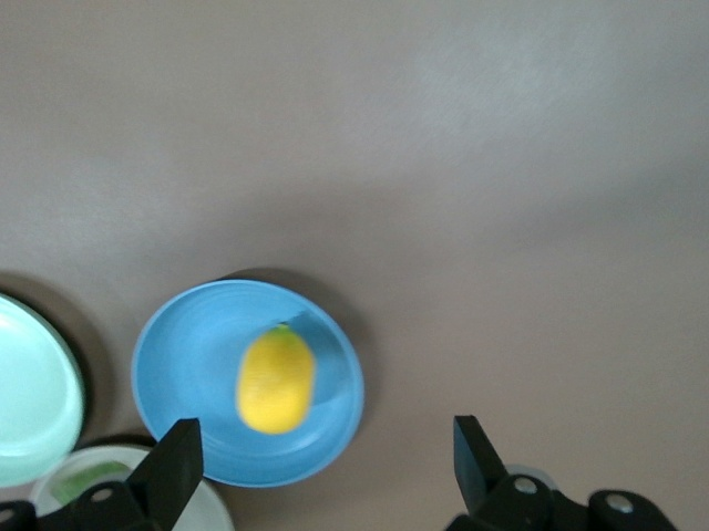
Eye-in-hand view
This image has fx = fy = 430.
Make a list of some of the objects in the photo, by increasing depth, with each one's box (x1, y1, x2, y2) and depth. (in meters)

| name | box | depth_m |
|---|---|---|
| yellow lemon | [236, 324, 315, 435] | 0.327 |
| blue plate | [133, 280, 363, 487] | 0.389 |
| mint green plate | [0, 294, 84, 487] | 0.412 |
| white plate | [30, 446, 234, 531] | 0.425 |
| green object | [51, 461, 131, 506] | 0.428 |

